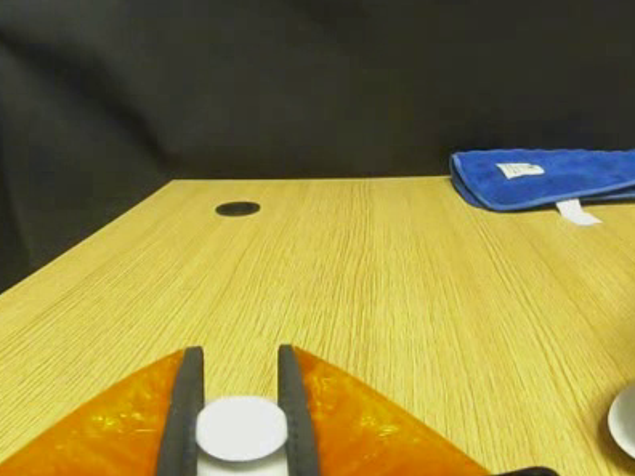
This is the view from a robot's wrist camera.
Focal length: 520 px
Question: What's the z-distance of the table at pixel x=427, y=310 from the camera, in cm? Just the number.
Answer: 39.7

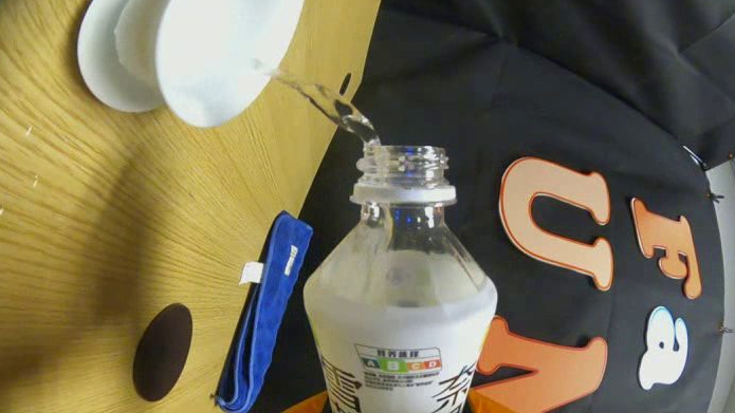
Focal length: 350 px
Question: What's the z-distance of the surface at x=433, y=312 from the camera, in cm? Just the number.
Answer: 7.6

